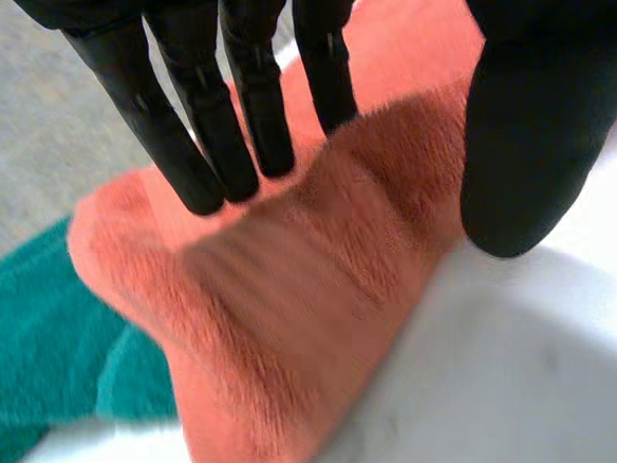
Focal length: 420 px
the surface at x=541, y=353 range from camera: 3.8 inches
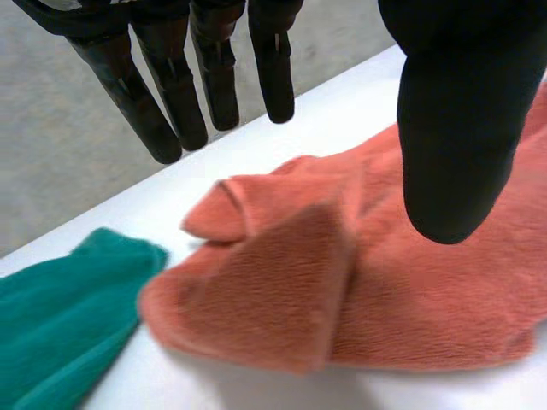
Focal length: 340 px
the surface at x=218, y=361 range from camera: 8.9 inches
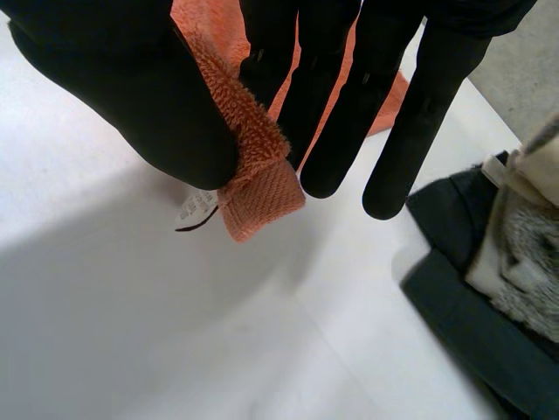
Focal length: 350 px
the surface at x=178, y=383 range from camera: 5.4 inches
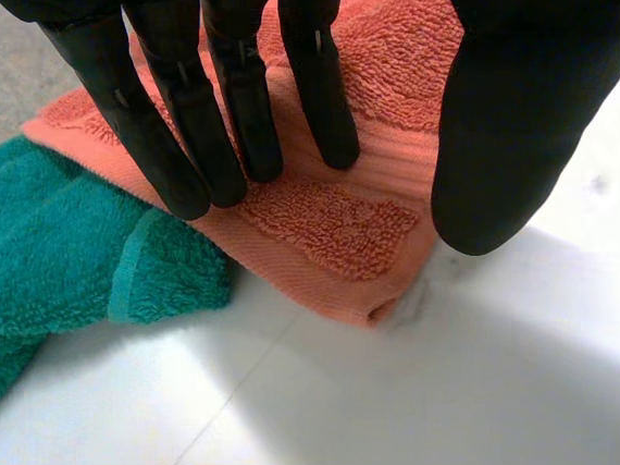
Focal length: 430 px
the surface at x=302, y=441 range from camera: 4.2 inches
